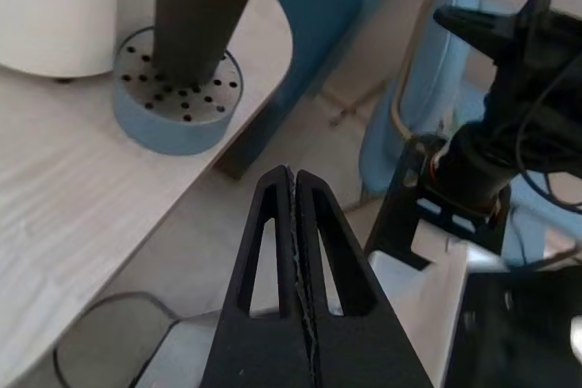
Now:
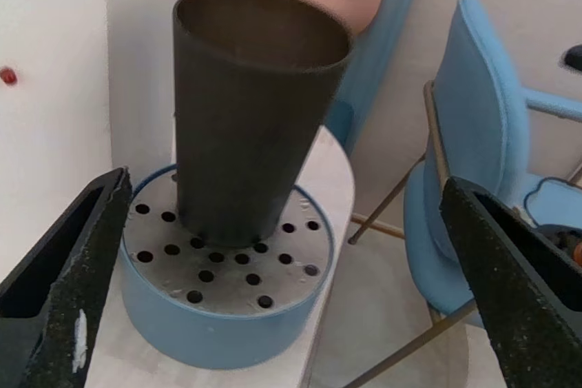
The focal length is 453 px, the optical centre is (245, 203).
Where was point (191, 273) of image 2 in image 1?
[150, 93]
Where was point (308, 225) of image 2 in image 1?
[230, 83]
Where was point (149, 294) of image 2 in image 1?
[125, 99]
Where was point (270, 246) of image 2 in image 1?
[202, 90]
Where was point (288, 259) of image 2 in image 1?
[210, 100]
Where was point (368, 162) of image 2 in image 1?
[364, 55]
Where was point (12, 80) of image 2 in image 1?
out of view
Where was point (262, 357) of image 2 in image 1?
[183, 152]
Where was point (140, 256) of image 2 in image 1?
[124, 77]
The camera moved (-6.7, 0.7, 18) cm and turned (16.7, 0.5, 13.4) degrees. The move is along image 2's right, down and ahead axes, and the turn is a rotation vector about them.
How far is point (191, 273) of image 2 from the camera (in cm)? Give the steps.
In image 1: (150, 93)
Lens distortion: small
Corrected for the turn = (150, 93) rotated by (-16.7, -0.5, -13.4) degrees = (141, 251)
Shift in x = 141 - 191 = -50 px
Pixels from centre = 141 - 245 = -104 px
Depth = (focal length · move right - pixels from centre · move ahead) / shift = (453 · (-6.7) - (-104) · 18) / (-50) = (-3035.1 - (-1872)) / (-50) = -1163.1 / (-50) = 23.3 cm
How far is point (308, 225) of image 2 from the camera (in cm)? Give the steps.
In image 1: (230, 83)
Lens distortion: small
Corrected for the turn = (230, 83) rotated by (-16.7, -0.5, -13.4) degrees = (215, 223)
Shift in x = 215 - 308 = -93 px
Pixels from centre = 215 - 245 = -30 px
Depth = (focal length · move right - pixels from centre · move ahead) / shift = (453 · (-6.7) - (-30) · 18) / (-93) = (-3035.1 - (-540)) / (-93) = -2495.1 / (-93) = 26.8 cm
